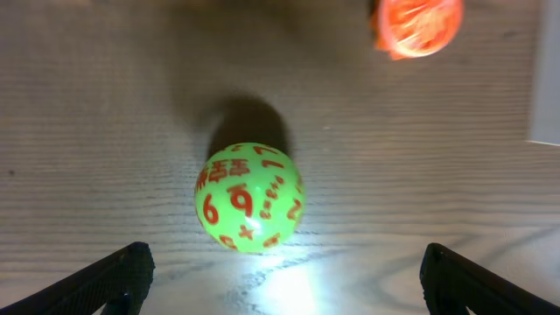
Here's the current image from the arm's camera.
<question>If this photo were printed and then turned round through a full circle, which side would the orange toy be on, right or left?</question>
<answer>right</answer>
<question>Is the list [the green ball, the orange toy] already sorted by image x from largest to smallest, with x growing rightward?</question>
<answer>no</answer>
